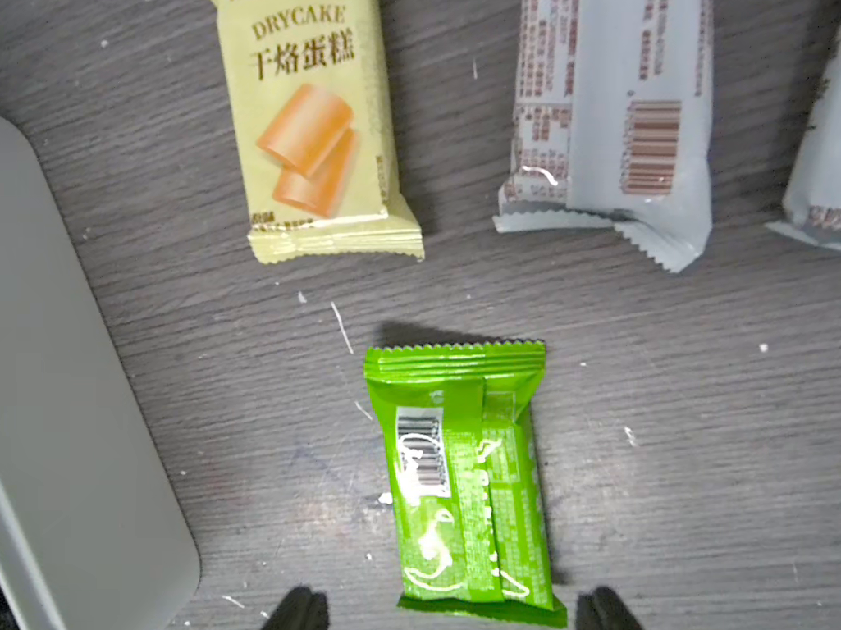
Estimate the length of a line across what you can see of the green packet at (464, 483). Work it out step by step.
Physical size ~ 8.0 cm
Edges: (453, 345), (475, 615)
Apparent size = sqrt((475 - 453)**2 + (615 - 345)**2) = 271 px
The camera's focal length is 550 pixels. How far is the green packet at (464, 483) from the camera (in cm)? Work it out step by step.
Distance from the camera = focal length * physical size / apparent size = 550 * 8.0 / 271 = 16.2 cm
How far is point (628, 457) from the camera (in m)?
0.165
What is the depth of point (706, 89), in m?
0.129
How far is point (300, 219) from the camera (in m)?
0.157
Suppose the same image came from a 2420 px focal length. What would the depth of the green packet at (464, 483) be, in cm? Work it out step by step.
Distance from the camera = focal length * physical size / apparent size = 2420 * 8.0 / 271 = 71.4 cm
